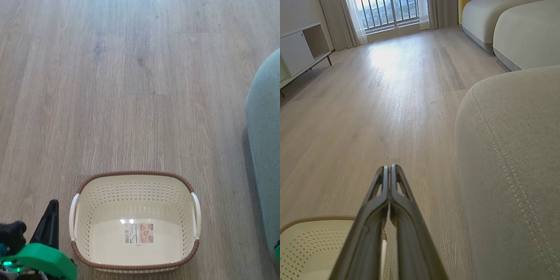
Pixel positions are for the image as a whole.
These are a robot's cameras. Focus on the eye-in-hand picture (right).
<question>distance camera the basket at column 307, row 245
Round it.</question>
<answer>0.5 meters</answer>
<question>Is the surface at column 396, row 55 or is the surface at column 502, row 148 the farther one from the camera?</question>
<answer>the surface at column 396, row 55</answer>
<question>In terms of distance from the camera, by what margin does the surface at column 447, row 13 exceed the surface at column 485, row 259? Round it.</question>
<answer>2.7 meters</answer>
<question>Relative to the camera, is the surface at column 408, row 88 nearer than the surface at column 322, row 71?</question>
<answer>yes</answer>
<question>how far is the surface at column 408, row 88 from the surface at column 447, row 13 in real life
Round it.</question>
<answer>2.3 meters</answer>
<question>How far do you reckon the surface at column 485, row 259 is from the surface at column 396, row 55? Round it.</question>
<answer>2.2 meters</answer>
